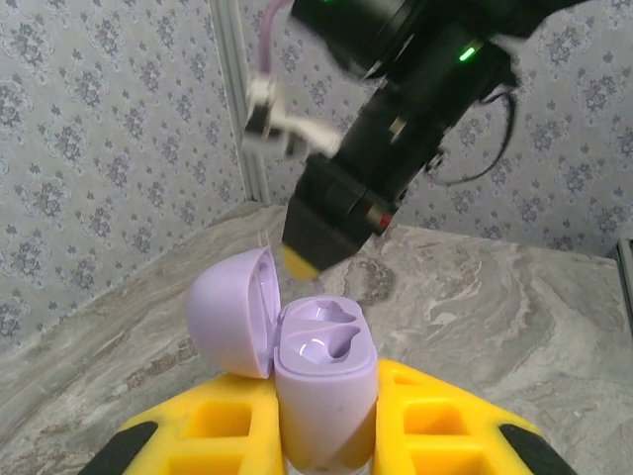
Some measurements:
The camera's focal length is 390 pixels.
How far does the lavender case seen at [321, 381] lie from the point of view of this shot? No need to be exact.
7 cm
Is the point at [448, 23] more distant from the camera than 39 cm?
No
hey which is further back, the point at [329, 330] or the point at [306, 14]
The point at [306, 14]
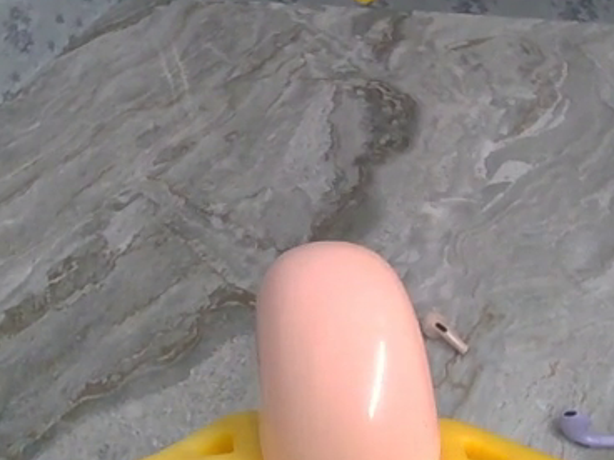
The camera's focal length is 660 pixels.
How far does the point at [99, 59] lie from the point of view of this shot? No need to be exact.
70 cm
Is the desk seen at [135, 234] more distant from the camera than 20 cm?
Yes
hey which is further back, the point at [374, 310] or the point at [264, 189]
The point at [264, 189]
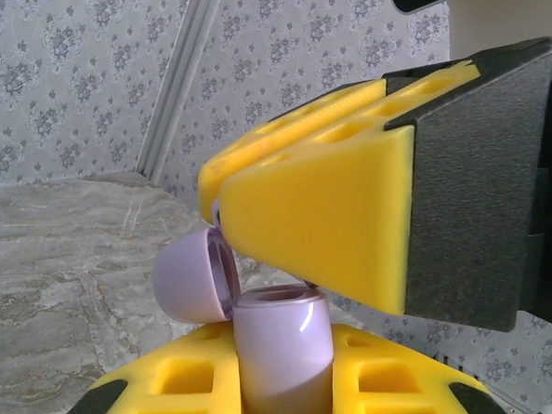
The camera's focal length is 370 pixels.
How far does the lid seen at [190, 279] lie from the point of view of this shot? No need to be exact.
8 cm
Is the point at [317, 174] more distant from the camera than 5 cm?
Yes
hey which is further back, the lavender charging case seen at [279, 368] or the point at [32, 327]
The point at [32, 327]
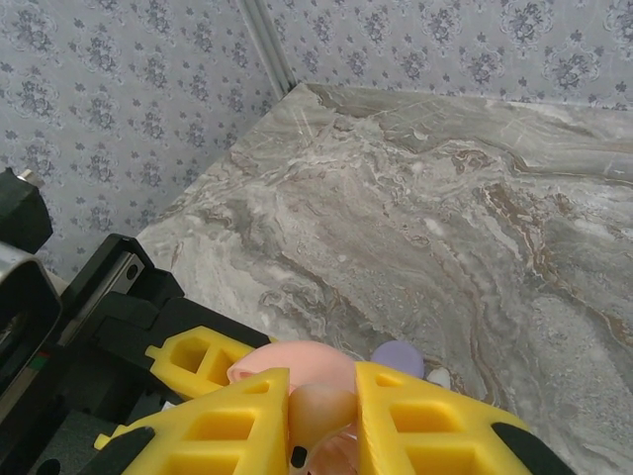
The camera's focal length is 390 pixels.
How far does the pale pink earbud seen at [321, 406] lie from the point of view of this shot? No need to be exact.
9 cm
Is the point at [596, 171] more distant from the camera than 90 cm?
No
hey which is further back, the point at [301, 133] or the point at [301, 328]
The point at [301, 133]
